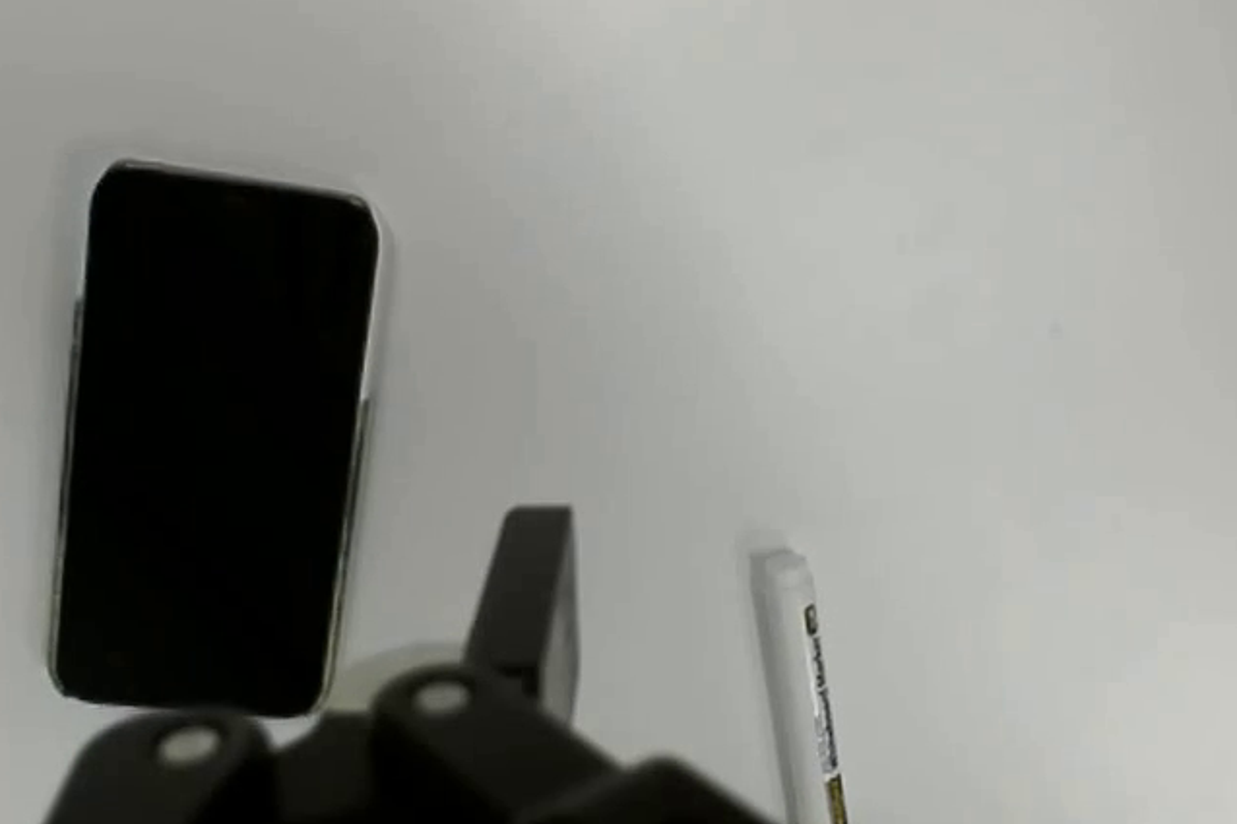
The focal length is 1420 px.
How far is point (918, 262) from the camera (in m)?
0.399
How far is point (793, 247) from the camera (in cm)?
39.2
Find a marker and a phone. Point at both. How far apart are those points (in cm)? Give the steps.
Marker: pixel (792, 613), depth ≈ 41.4 cm
Phone: pixel (231, 264), depth ≈ 36.6 cm
Offset across the image ≈ 17.6 cm
Depth offset = 41.4 − 36.6 = 4.8 cm
Straight-line distance = √(offset across the image² + depth offset²) = √(17.6² + 4.8²) = 18.2 cm
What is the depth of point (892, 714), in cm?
43.5
